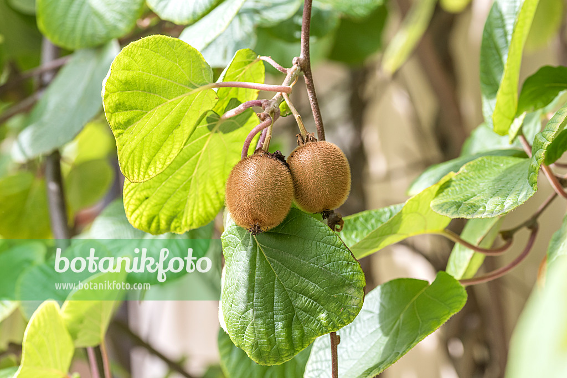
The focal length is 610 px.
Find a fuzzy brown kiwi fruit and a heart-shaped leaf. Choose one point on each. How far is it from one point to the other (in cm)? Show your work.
Fuzzy brown kiwi fruit: at (259, 191), depth ≈ 36.1 cm
Heart-shaped leaf: at (287, 286), depth ≈ 37.8 cm
Offset across the image ≈ 6.1 cm
Depth offset = 37.8 − 36.1 = 1.7 cm
Distance = √(offset across the image² + depth offset²) = √(6.1² + 1.7²) = 6.3 cm
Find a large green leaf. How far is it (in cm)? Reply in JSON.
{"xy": [198, 162], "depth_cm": 44.8}
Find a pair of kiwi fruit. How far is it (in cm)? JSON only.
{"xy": [287, 185], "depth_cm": 37.0}
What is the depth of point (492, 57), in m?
0.50
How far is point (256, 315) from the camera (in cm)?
37.6
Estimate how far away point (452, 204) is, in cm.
41.0
